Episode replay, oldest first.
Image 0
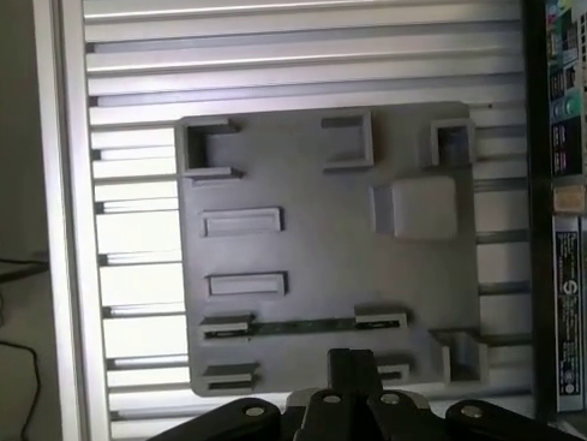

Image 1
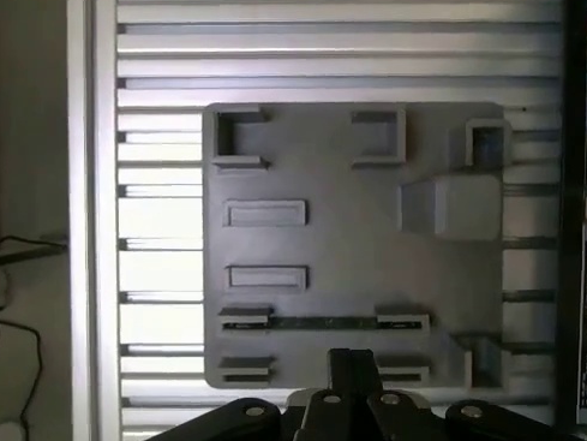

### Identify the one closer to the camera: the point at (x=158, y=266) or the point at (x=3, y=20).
The point at (x=158, y=266).

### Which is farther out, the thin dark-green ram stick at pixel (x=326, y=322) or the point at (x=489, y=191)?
The thin dark-green ram stick at pixel (x=326, y=322).

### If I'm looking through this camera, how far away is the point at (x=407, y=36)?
34.2cm.

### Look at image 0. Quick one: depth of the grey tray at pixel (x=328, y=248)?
34.6cm.

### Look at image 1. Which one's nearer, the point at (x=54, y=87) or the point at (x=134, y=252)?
The point at (x=134, y=252).

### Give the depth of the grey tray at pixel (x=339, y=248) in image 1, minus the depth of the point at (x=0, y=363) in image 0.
-92.1cm.

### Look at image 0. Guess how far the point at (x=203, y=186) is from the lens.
34.9cm.

